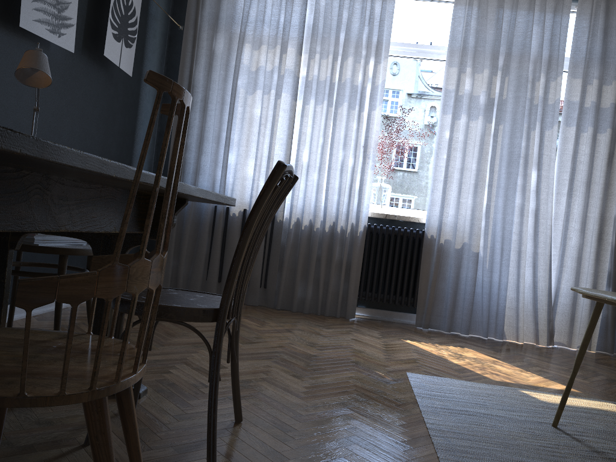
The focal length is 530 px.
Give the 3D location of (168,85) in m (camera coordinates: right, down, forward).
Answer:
(-0.22, -0.24, 0.83)

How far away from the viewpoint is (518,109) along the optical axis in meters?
3.91

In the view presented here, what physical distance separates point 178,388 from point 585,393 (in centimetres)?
197

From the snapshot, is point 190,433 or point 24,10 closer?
point 190,433

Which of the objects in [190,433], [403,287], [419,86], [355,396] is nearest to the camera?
[190,433]

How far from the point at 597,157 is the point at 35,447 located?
3.92 metres

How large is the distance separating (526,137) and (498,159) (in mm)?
257

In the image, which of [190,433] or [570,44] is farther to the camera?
[570,44]

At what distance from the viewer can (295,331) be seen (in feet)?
11.0

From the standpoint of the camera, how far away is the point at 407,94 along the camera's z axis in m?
4.41

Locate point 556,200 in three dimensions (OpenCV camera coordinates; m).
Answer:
(1.83, -0.29, 3.93)

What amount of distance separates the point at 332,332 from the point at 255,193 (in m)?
1.32

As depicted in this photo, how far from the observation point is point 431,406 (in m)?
2.10

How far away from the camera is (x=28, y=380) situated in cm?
77

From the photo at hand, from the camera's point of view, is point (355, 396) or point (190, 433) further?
point (355, 396)

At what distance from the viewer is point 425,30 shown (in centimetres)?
439

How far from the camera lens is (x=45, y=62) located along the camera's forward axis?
1.86m

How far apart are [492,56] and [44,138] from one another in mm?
3094

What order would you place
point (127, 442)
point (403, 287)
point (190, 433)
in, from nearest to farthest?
point (127, 442)
point (190, 433)
point (403, 287)

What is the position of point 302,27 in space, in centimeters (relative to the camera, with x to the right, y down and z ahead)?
(-4, -162, 407)

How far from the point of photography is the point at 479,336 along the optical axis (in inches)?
157

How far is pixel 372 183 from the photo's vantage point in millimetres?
4078

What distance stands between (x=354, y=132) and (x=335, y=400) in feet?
8.14
